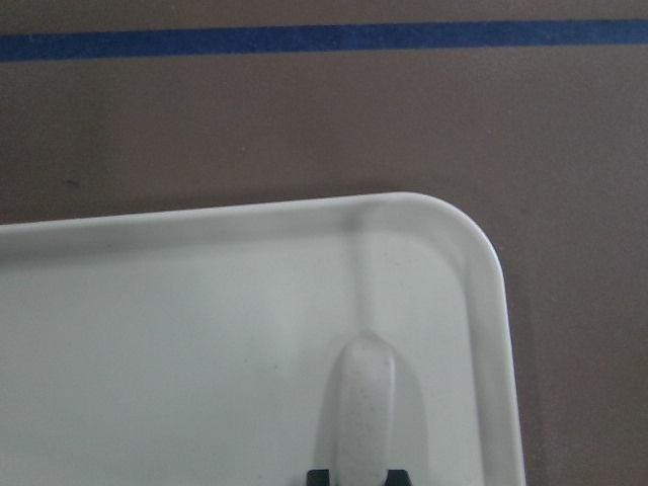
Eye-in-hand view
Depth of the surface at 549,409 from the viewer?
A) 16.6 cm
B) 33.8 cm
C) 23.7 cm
A
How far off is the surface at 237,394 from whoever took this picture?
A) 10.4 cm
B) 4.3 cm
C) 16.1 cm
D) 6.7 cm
C
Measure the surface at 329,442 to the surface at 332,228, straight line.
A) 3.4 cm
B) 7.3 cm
B
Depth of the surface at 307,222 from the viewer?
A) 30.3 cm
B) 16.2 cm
B
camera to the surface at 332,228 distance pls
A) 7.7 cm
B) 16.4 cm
B
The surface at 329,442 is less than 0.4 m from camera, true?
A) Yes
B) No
A
